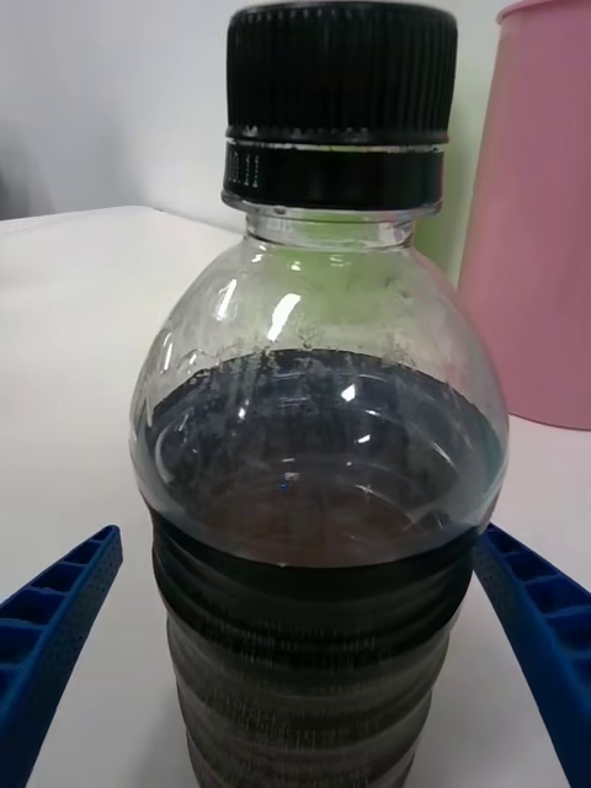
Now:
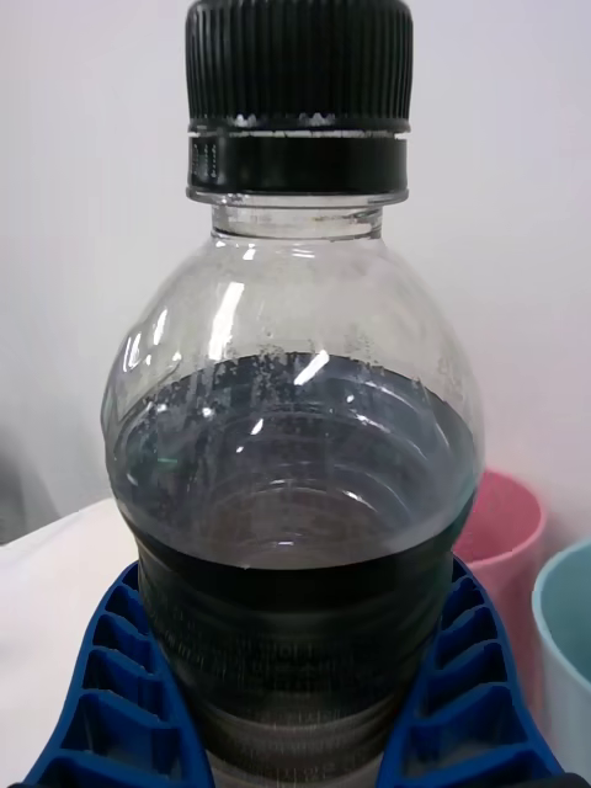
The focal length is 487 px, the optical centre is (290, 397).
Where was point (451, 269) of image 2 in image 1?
out of view
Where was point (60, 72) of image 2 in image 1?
out of view
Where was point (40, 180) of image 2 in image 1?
out of view
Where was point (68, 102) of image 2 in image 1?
out of view
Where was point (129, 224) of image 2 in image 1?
out of view
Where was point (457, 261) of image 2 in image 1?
out of view
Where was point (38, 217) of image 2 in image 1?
out of view
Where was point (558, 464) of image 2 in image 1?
out of view
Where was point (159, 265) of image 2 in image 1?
out of view
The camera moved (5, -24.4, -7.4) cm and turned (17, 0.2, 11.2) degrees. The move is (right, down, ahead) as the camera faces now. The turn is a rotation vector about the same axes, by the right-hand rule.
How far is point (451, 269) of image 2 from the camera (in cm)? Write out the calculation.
In image 1: out of view, so can't triangulate
Depth by eye ≈ 41.1 cm
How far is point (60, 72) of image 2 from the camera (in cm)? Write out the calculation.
In image 1: out of view, so can't triangulate
Depth by eye ≈ 70.8 cm
